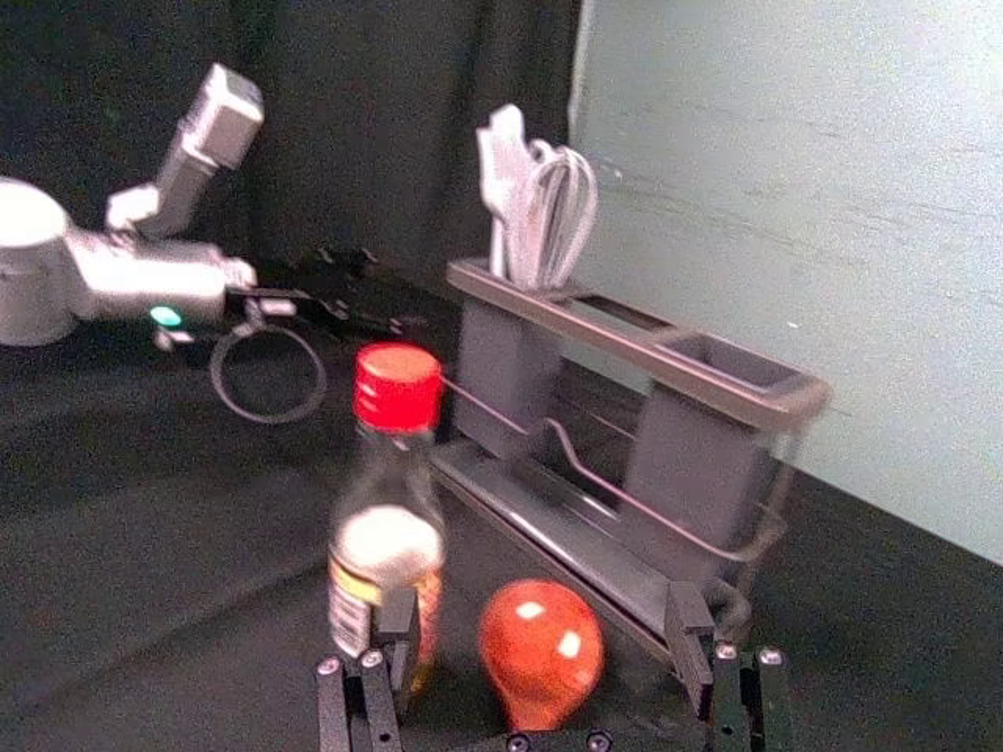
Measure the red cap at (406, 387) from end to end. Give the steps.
Actual size ≈ 3.1 cm
Edge pixels: (356, 385), (441, 389)
Size in pixels = √((441 - 356)² + (389 - 385)²) = 85 px
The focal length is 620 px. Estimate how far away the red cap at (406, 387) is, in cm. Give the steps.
Distance = focal length · actual size / size in pixels = 620 · 3.1 / 85 = 22.6 cm
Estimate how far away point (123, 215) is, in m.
0.385
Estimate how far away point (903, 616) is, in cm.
39.6
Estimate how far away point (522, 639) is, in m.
0.310
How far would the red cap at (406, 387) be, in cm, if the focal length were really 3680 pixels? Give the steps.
Distance = focal length · actual size / size in pixels = 3680 · 3.1 / 85 = 134.2 cm
